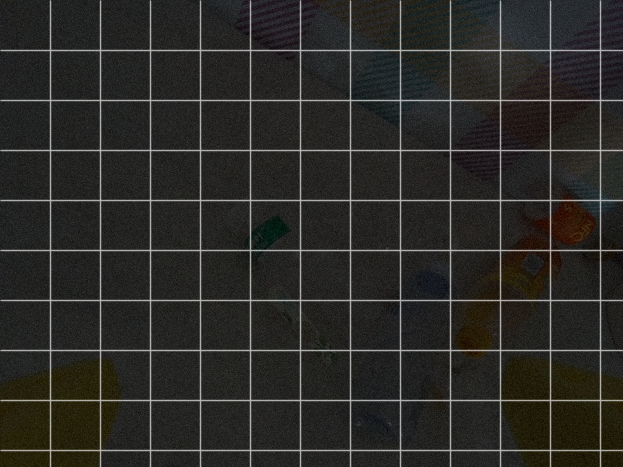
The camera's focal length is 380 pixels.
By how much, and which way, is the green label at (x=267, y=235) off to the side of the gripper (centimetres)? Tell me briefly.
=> 3.2 centimeters to the left, approximately.
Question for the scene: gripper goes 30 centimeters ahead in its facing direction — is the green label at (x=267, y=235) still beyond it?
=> No
